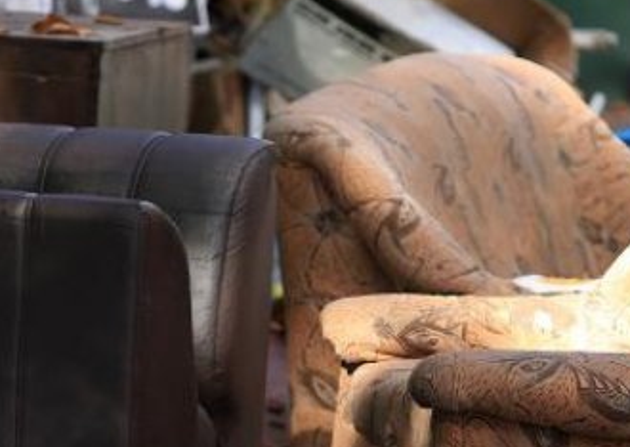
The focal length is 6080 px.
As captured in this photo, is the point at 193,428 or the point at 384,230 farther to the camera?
the point at 384,230

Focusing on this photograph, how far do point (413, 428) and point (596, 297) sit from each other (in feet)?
6.06

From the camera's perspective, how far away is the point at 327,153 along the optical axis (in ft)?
43.8

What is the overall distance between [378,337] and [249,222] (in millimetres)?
387

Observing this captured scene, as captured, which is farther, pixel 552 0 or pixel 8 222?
pixel 552 0

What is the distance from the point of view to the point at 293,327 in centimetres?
1402

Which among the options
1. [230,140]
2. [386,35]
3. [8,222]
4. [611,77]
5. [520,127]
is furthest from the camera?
[611,77]

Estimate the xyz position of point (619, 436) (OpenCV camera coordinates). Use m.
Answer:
(0.56, 0.39, 11.23)

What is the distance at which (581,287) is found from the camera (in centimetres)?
1419

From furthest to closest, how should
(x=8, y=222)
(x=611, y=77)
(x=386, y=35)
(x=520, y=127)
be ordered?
(x=611, y=77)
(x=386, y=35)
(x=520, y=127)
(x=8, y=222)

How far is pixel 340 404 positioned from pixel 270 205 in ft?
1.49

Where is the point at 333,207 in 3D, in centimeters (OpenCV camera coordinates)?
(4, -4, 1351)

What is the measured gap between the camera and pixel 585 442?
11.3 m

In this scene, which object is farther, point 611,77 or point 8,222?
point 611,77

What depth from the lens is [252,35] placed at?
1827 centimetres

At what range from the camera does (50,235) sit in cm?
1003

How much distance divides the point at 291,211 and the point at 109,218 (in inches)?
144

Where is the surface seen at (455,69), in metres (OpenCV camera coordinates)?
(0.36, -0.39, 15.49)

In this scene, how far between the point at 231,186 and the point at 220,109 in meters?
5.53

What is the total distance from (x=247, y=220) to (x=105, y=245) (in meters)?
2.81

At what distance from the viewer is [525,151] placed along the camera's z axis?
15.3 metres

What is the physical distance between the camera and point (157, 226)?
997 centimetres

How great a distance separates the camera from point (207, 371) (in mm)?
12935
